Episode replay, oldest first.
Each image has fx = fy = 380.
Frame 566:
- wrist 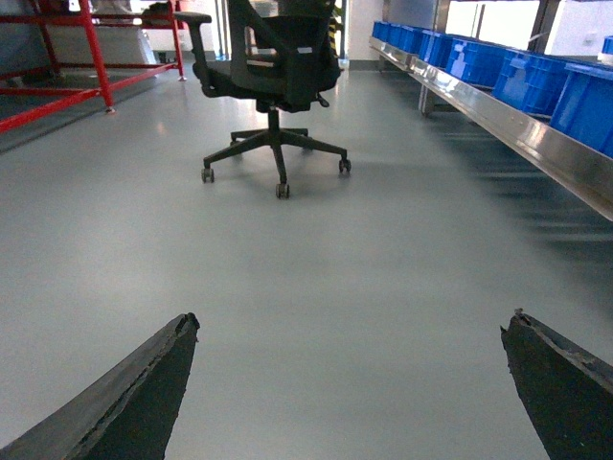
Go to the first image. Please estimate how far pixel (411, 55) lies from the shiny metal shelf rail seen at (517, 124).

Approx. 1.5 metres.

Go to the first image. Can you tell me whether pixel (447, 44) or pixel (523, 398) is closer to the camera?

Pixel (523, 398).

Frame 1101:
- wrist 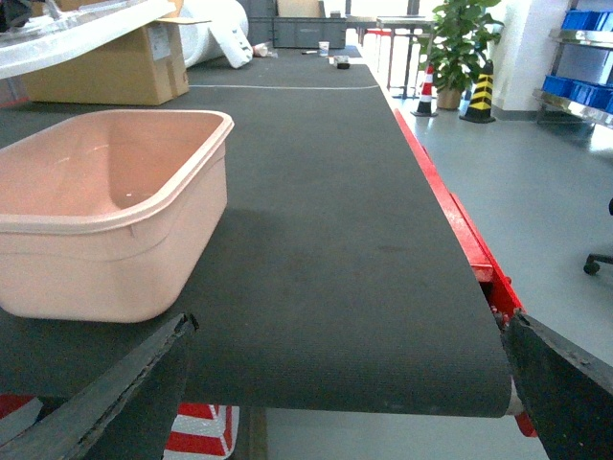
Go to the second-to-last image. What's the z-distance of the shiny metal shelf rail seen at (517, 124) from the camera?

Approx. 1.2 metres.

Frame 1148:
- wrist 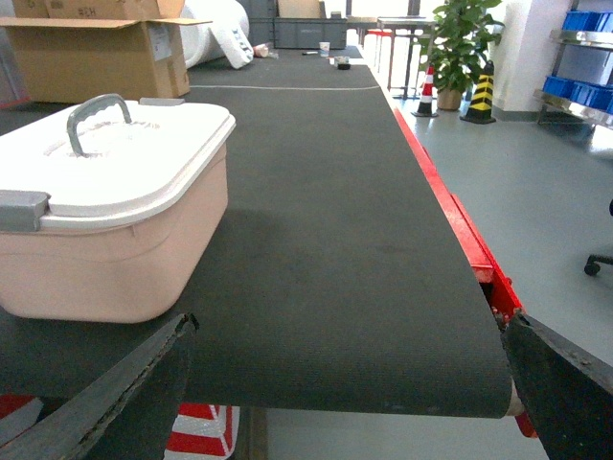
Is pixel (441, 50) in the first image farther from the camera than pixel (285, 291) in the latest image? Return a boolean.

True

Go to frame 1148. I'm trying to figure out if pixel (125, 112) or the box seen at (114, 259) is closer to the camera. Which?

The box seen at (114, 259).

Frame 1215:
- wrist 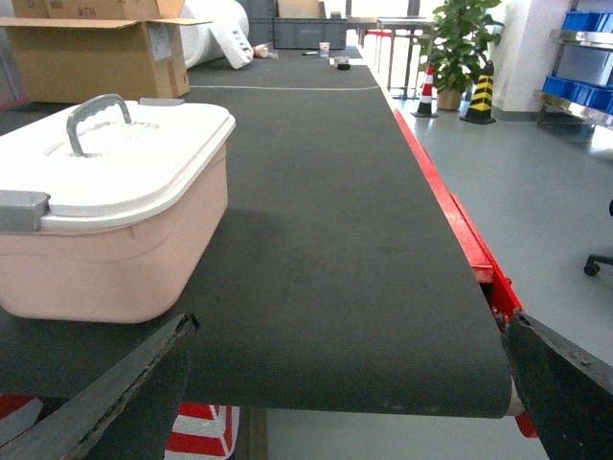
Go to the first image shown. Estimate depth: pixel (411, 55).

Approx. 2.4 metres.

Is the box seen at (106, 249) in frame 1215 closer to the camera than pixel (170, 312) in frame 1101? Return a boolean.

True

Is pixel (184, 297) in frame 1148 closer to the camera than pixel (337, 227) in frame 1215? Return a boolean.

True

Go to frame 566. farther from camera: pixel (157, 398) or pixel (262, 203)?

Pixel (262, 203).

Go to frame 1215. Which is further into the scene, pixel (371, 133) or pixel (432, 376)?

Pixel (371, 133).

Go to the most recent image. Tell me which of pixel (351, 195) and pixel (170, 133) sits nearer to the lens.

Pixel (170, 133).

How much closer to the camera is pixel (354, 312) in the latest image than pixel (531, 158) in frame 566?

0.7 metres.

